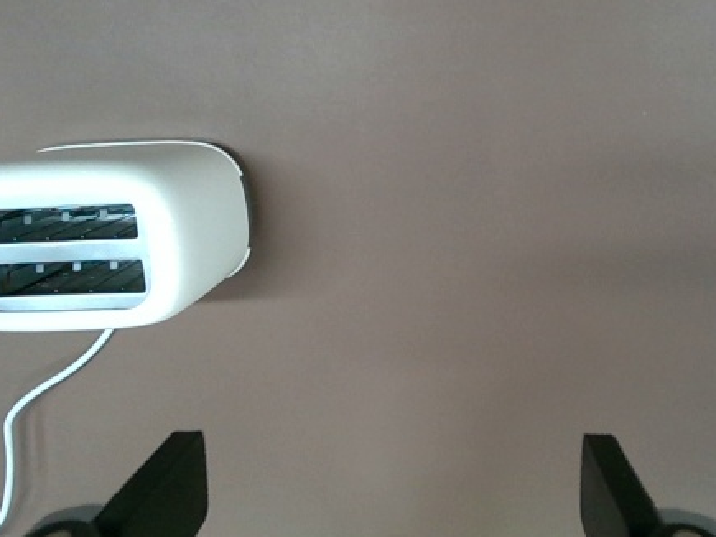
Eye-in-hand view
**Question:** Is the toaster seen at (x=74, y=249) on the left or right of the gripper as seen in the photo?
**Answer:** left

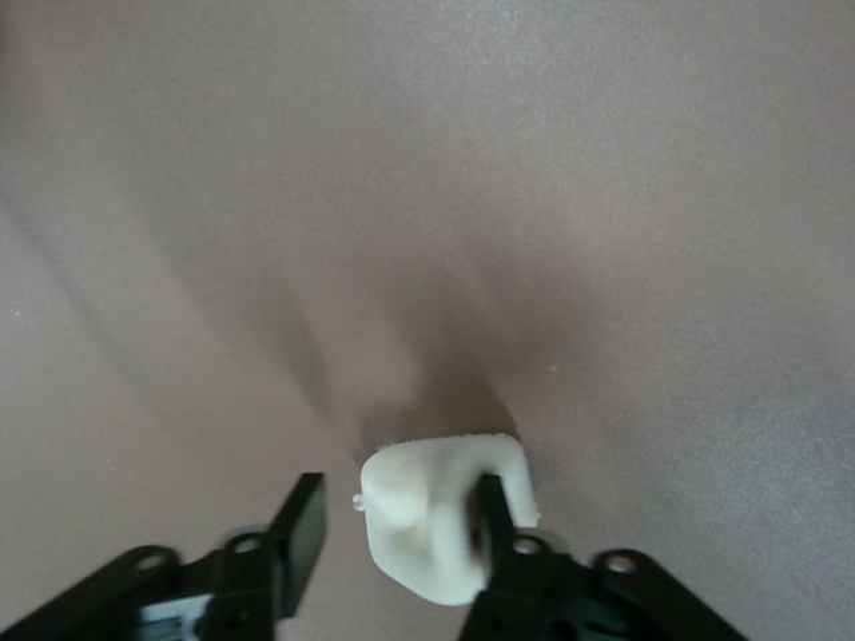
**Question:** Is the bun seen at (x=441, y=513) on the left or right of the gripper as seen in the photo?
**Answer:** right

